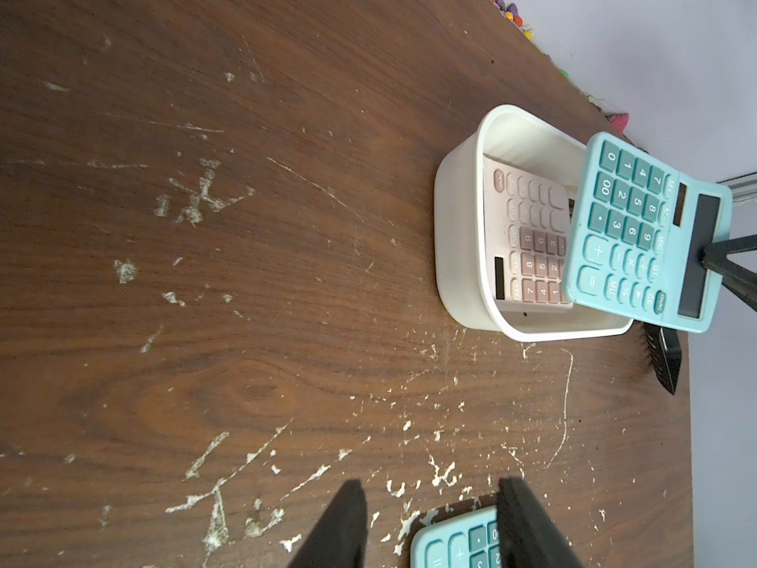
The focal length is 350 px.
Input: Sideways move to line up with the white storage box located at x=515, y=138, please.
Output: 2.9 in to the right
Input: How far off is the teal calculator located at x=651, y=214 from the hand's fingertips?
Output: 10.4 in
Input: What's the image-vertical offset of the white storage box from the gripper's line in the wrist camera?
Output: 2.6 in up
Input: How far ahead of the fingertips is the white storage box, measured along the gripper's pointing direction?
Output: 9.9 in
